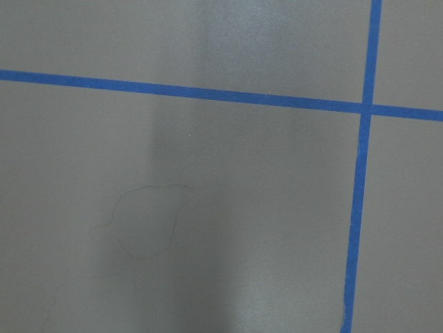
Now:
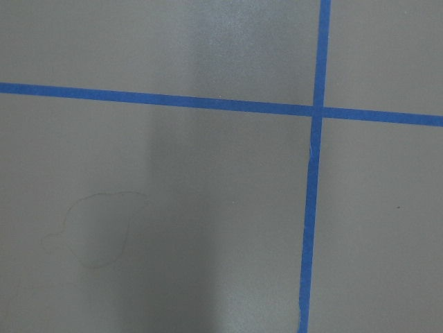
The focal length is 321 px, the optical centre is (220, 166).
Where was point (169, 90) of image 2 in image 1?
[218, 85]
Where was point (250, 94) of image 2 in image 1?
[299, 89]
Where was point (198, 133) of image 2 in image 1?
[246, 128]
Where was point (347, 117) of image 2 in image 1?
[396, 115]
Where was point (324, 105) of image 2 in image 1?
[374, 103]
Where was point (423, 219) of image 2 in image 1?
out of view
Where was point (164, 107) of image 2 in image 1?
[213, 102]
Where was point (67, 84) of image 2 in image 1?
[118, 77]
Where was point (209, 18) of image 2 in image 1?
[259, 13]
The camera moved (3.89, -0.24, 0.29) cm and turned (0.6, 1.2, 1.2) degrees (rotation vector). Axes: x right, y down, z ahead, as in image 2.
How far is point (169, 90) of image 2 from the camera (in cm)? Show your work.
Same point in image 1: (218, 85)
Lens distortion: small
With the camera's turn undone = (218, 85) rotated by (-0.6, -1.2, -1.2) degrees = (210, 89)
Shift in x = 210 - 169 = 41 px
Pixels from centre = 210 - 220 = -10 px
Depth = (focal length * move right - pixels from centre * move ahead) / shift = (321 * 3.89 - (-10) * 0.29) / 41 = (1248.69 - (-2.9)) / 41 = 1251.59 / 41 = 30.5 cm
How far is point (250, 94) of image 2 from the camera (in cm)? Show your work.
Same point in image 1: (299, 89)
Lens distortion: small
With the camera's turn undone = (299, 89) rotated by (-0.6, -1.2, -1.2) degrees = (290, 91)
Shift in x = 290 - 250 = 40 px
Pixels from centre = 290 - 220 = 70 px
Depth = (focal length * move right - pixels from centre * move ahead) / shift = (321 * 3.89 - 70 * 0.29) / 40 = (1248.69 - 20.3) / 40 = 1228.39 / 40 = 30.7 cm
